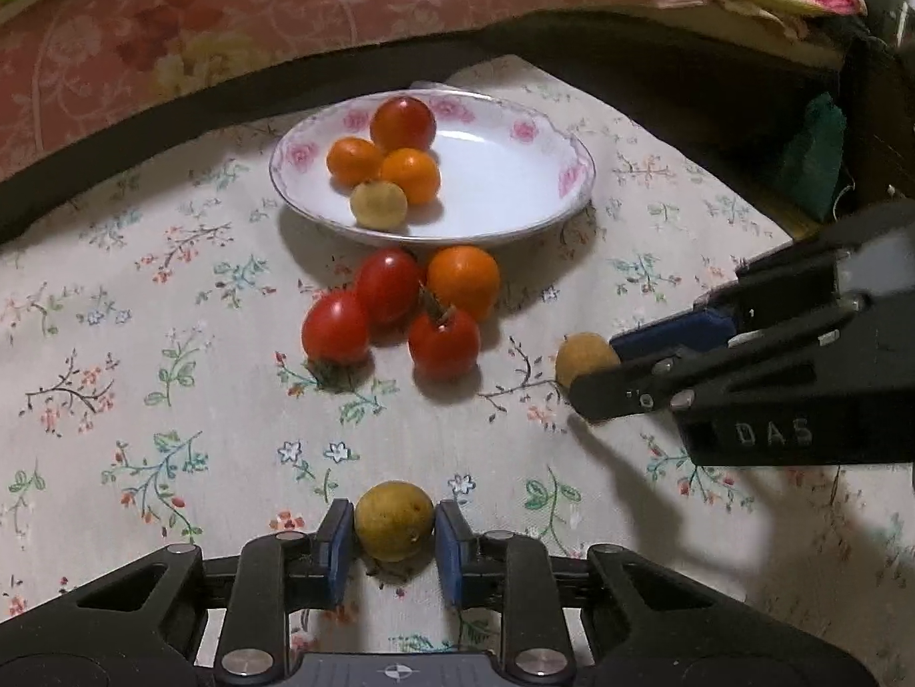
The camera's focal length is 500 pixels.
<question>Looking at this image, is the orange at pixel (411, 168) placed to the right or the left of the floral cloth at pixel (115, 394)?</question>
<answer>right</answer>
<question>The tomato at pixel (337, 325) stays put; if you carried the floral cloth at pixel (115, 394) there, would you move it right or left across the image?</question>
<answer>right</answer>
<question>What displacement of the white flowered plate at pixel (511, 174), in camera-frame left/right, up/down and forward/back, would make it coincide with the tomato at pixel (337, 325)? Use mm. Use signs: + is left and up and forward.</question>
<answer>+93, -109, -85</answer>
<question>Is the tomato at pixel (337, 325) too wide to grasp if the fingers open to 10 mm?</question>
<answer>yes</answer>
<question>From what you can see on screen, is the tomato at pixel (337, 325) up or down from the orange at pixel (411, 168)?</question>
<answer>down</answer>
